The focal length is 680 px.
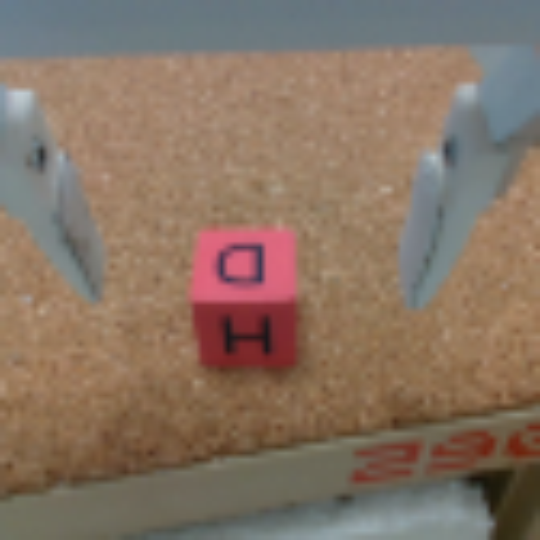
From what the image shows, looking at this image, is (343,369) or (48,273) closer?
(343,369)

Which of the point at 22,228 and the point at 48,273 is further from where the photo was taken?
the point at 22,228

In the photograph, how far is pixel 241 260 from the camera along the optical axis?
233 mm

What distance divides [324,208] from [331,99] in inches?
3.56

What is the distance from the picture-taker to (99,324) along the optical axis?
0.846 feet

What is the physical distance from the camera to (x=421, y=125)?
1.134 feet

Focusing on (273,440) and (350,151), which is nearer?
(273,440)

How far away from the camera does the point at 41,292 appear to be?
10.66 inches

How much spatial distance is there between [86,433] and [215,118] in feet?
0.618

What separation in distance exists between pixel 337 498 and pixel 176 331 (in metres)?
0.087

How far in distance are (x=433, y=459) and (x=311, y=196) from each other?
0.128 metres

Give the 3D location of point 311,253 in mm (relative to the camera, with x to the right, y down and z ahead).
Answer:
(15, -7, 282)

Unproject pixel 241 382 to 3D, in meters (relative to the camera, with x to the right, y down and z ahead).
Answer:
(-0.013, 0.039, 0.238)

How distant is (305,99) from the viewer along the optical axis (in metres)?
0.365

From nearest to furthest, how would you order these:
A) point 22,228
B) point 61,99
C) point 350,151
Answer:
point 22,228, point 350,151, point 61,99

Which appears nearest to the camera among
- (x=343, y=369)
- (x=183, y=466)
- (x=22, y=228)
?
(x=183, y=466)

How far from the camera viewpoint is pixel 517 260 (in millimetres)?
276

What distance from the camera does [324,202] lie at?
305mm

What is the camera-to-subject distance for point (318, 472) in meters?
0.234

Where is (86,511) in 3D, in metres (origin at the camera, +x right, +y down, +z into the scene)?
(-0.063, 0.079, 0.225)

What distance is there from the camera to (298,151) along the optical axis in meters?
0.333

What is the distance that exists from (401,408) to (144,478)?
88 mm

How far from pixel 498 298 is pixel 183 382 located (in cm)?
12.4
